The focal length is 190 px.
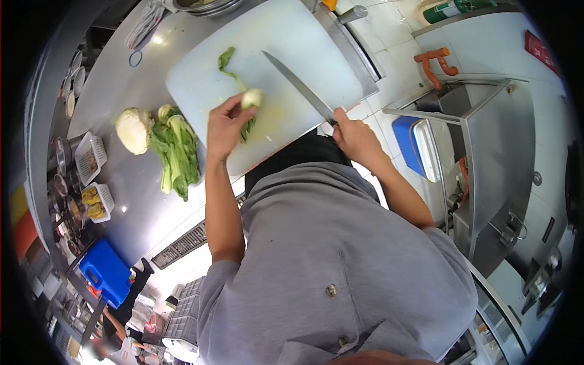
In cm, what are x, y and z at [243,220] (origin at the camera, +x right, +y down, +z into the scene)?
(-12.4, 7.9, 43.2)

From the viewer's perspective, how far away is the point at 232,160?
425mm

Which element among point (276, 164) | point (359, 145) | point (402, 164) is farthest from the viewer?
point (402, 164)

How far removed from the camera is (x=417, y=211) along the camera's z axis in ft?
1.080

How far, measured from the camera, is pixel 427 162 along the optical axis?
1013 mm

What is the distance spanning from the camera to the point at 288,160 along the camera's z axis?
564 mm

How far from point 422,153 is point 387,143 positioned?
363 mm

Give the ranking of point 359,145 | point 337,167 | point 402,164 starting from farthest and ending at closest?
point 402,164 → point 337,167 → point 359,145

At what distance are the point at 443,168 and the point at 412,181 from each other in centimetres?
49.0

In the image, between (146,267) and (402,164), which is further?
(146,267)

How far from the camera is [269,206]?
0.341m

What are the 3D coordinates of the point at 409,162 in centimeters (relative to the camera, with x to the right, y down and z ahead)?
(93.0, -20.2, 130.8)

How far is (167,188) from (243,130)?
0.285 metres

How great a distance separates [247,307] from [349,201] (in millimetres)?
205

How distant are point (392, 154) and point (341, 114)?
4.097ft

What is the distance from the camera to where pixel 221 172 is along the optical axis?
329mm

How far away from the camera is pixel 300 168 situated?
390mm

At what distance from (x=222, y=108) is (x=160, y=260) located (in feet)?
7.862

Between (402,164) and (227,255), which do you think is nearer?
(227,255)

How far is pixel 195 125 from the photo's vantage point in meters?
0.394

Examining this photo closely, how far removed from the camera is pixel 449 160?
99.4 centimetres

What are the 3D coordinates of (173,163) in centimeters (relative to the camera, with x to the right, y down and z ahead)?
(-30.5, -6.1, 39.2)
